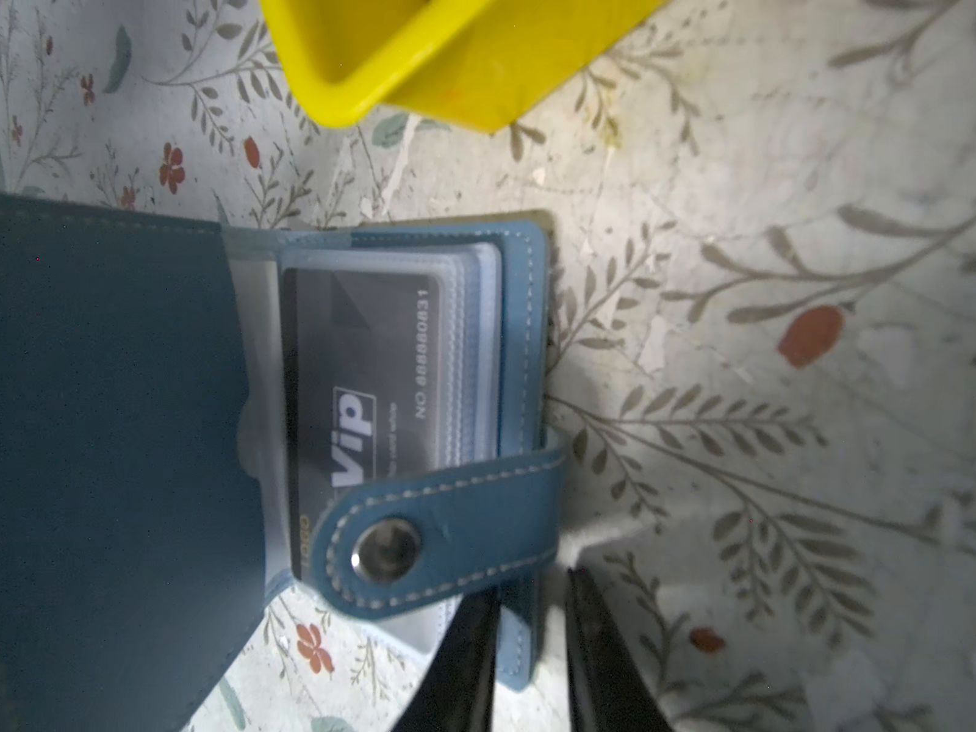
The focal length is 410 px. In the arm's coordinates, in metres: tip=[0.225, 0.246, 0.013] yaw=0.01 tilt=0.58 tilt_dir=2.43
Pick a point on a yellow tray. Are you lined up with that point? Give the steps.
Yellow tray: at (465, 62)
Going straight down, the gripper lands at: (538, 593)
Offset right in the image ≈ 0.002 m
Offset up in the image ≈ 0.094 m
Image right, in the arm's axes = (cos(yaw), sin(yaw)) = (cos(0.01), sin(0.01)) = (1.000, 0.010)
Image up, in the arm's axes = (-sin(yaw), cos(yaw)) = (-0.010, 1.000)
Move = offset right × image right + offset up × image up = 0.002 × (1.000, 0.010) + 0.094 × (-0.010, 1.000) = (0.001, 0.094) m
New position = tip + move = (0.225, 0.246) + (0.001, 0.094) = (0.226, 0.340) m
Distance to move = √(0.001² + 0.094²) = 0.094 m
Lined up (within 0.02 m)? 0.094 ≥ 0.02, so no
